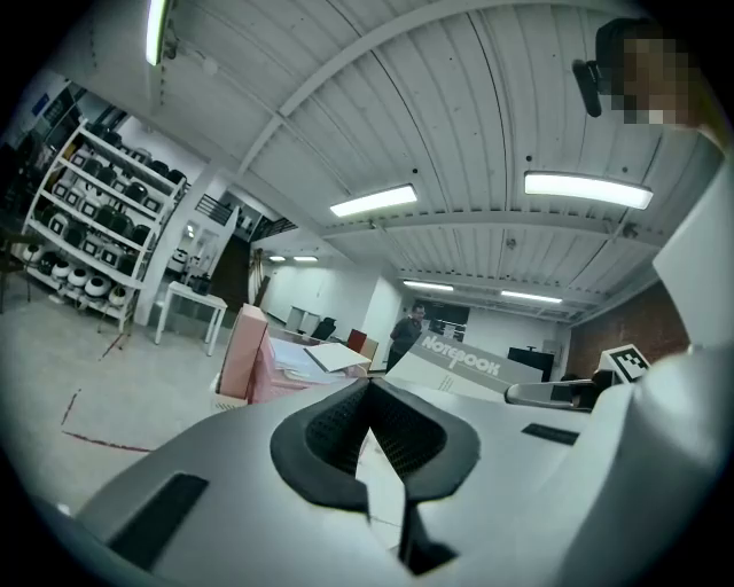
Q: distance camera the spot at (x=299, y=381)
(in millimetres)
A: 314 millimetres
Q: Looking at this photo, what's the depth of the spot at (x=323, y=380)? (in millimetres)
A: 362 millimetres
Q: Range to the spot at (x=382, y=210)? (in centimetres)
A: 251.0 centimetres
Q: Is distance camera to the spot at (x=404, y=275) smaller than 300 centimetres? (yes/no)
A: No
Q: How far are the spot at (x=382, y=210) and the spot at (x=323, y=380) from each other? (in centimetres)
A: 262.5 centimetres
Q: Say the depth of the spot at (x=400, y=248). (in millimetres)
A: 3476 millimetres
